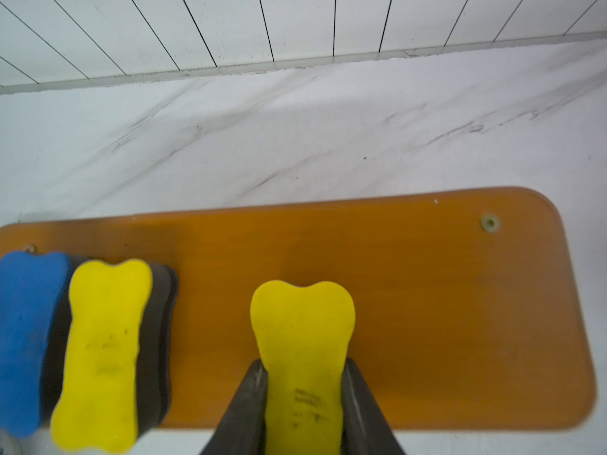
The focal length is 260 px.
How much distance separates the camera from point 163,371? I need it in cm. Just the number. 11.7
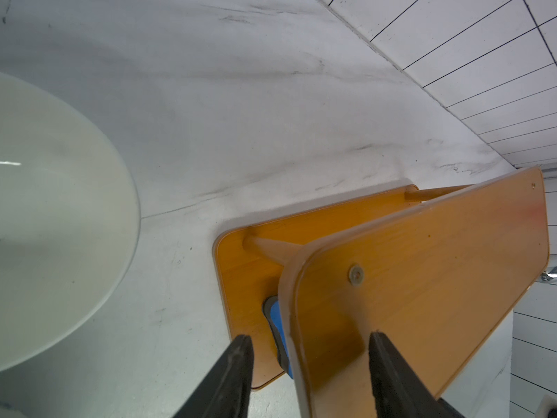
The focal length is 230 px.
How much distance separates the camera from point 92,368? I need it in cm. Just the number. 17.2
